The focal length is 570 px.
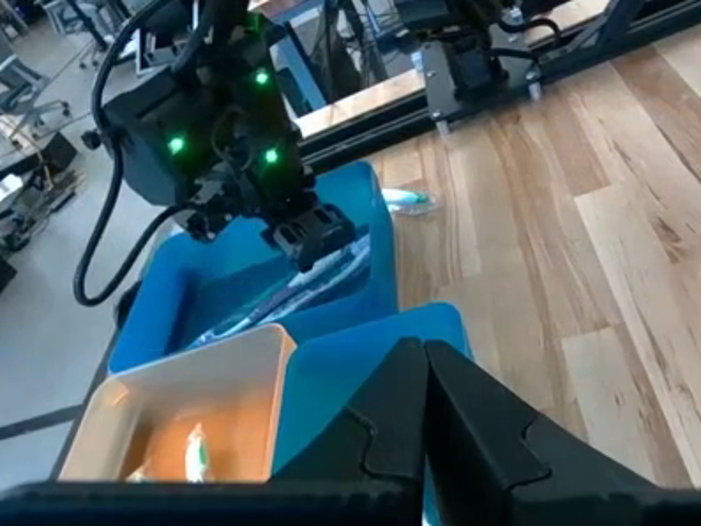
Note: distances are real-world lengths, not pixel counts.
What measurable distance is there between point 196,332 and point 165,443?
0.421 ft

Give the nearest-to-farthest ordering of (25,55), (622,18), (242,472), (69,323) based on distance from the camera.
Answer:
(242,472), (622,18), (69,323), (25,55)

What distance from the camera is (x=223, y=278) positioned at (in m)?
0.64

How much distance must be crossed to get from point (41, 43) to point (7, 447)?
182.82 inches

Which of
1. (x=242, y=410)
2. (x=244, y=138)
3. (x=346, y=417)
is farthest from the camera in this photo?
(x=242, y=410)

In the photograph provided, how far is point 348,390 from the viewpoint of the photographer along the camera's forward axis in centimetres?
41.7

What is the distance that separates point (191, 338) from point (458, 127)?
0.37 meters

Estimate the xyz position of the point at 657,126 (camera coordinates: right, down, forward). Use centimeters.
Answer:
(27.2, -12.1, 49.5)

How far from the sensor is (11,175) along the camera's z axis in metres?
4.14

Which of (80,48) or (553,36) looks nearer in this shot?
(553,36)

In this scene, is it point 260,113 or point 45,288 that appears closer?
point 260,113

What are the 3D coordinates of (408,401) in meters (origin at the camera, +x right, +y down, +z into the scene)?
(0.008, 0.019, 0.077)

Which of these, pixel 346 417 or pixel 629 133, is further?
pixel 629 133

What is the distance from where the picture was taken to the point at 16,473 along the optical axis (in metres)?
2.04

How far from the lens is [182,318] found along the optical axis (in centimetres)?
60.7

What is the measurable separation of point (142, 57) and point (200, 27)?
61mm

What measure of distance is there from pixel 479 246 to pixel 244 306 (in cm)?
24.4

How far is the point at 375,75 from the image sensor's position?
2.53 m

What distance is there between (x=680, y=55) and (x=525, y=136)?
170 mm

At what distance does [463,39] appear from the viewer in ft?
2.00

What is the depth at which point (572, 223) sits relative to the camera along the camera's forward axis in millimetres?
459

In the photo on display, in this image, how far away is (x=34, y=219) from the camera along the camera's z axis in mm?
3874

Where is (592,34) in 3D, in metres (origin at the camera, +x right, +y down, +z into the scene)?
(0.257, -0.242, 0.598)
